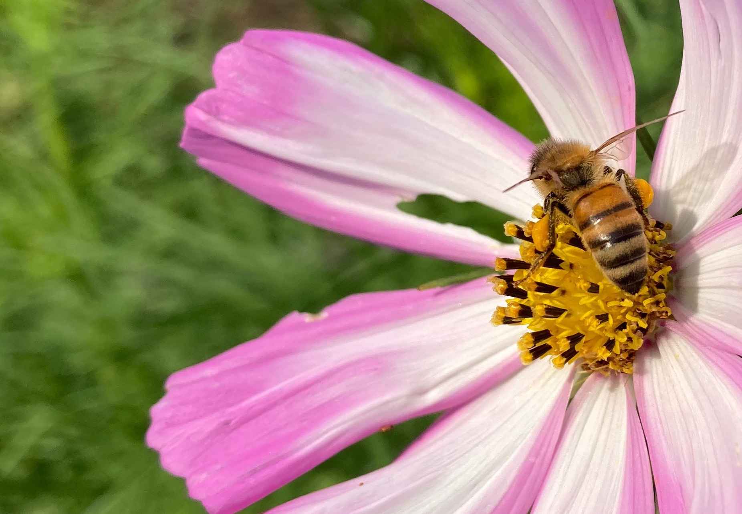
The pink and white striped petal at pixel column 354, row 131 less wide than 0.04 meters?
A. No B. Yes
B.

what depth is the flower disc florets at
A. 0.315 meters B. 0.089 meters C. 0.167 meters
B.

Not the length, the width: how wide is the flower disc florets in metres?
0.014 meters.

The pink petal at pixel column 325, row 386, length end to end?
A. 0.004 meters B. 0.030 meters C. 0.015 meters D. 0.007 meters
B.

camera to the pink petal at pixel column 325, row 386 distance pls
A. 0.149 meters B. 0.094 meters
B.

